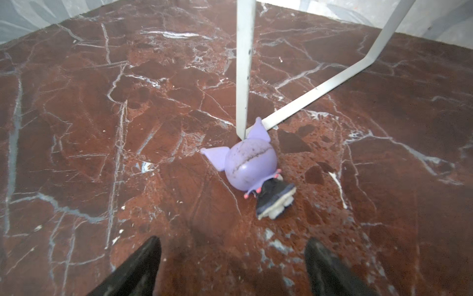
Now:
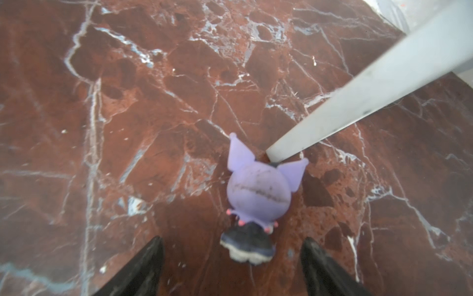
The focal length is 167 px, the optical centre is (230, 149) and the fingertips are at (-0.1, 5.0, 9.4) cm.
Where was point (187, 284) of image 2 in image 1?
[184, 214]
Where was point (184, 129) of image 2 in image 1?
[181, 117]
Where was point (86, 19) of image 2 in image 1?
[120, 72]
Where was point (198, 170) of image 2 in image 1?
[191, 140]
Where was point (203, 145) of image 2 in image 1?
[194, 125]
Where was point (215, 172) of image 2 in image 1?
[204, 140]
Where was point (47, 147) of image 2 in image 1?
[94, 140]
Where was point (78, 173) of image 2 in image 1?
[111, 151]
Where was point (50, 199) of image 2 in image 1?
[93, 168]
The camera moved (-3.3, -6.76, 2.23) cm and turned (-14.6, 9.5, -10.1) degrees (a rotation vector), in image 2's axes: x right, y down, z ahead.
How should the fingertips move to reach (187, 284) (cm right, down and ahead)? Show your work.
Same point in image 1: (184, 214)
Lens distortion: small
With the camera's turn undone = (184, 214) rotated by (14.6, -9.5, 10.1) degrees = (149, 160)
Shift in y = 160 − 284 = -124 px
Pixels from centre = 160 − 149 = 11 px
Depth = (focal length × move down − pixels from centre × move ahead) / shift = (167 × (-6.76) − 11 × 2.23) / (-124) = (-1128.92 − 24.53) / (-124) = -1153.45 / (-124) = 9.3 cm
Right of the camera ≈ -2.4 cm
Down from the camera ≈ 7.0 cm
Offset = (right, down, depth) − fingertips = (-2.4, 7.0, 9.3) − (-0.1, 5.0, 9.4) = (-2.3, 2.0, -0.1) cm
Between the fingers? maybe
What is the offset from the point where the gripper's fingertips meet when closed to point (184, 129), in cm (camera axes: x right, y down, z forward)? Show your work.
Same point in image 1: (181, 117)
Lens distortion: small
With the camera's turn undone = (181, 117) rotated by (14.6, -9.5, 10.1) degrees = (154, 53)
Shift in y = 53 − 129 = -76 px
Pixels from centre = 53 − 149 = -96 px
Depth = (focal length × move down − pixels from centre × move ahead) / shift = (167 × (-6.76) − (-96) × 2.23) / (-76) = (-1128.92 − (-214.08)) / (-76) = -914.84 / (-76) = 12.0 cm
Right of the camera ≈ -3.3 cm
Down from the camera ≈ -1.3 cm
Offset = (right, down, depth) − fingertips = (-3.3, -1.3, 12.0) − (-0.1, 5.0, 9.4) = (-3.2, -6.3, 2.6) cm
Between the fingers? no
